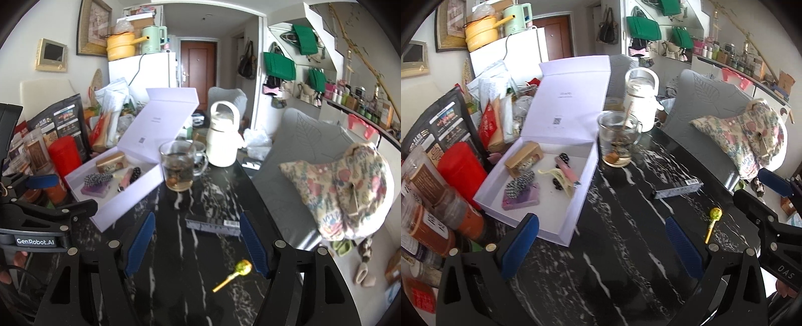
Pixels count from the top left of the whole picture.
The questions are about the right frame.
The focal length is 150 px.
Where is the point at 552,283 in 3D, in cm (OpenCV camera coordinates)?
(-8.1, 18.8, 19.4)

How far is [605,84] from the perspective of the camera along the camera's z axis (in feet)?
1.20

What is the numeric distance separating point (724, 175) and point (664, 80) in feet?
6.67

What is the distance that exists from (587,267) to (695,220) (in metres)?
0.23

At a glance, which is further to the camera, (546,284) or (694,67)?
(694,67)

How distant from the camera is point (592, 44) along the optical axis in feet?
7.47

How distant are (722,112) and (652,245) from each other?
20.30 inches

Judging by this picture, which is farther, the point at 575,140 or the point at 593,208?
the point at 575,140

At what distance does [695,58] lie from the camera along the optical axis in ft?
3.57

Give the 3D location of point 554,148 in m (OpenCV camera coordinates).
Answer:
(-0.120, -0.055, 0.388)

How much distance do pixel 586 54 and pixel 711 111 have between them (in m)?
3.21

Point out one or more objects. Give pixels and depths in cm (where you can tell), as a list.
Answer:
- red canister (461,170)
- open white box (561,225)
- yellow-green lollipop (714,218): 23.6 cm
- pink tube (567,170): 28.6 cm
- purple palette (524,200): 28.8 cm
- checked scrunchie (520,182): 29.2 cm

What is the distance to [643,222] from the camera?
26.9 cm

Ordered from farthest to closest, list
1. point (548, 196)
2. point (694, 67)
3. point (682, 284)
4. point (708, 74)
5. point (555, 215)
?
point (694, 67), point (708, 74), point (548, 196), point (555, 215), point (682, 284)

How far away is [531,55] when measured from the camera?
2.342 feet

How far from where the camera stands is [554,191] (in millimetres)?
321

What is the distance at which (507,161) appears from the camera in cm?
33.1

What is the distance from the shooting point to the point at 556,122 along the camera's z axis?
14.52 inches
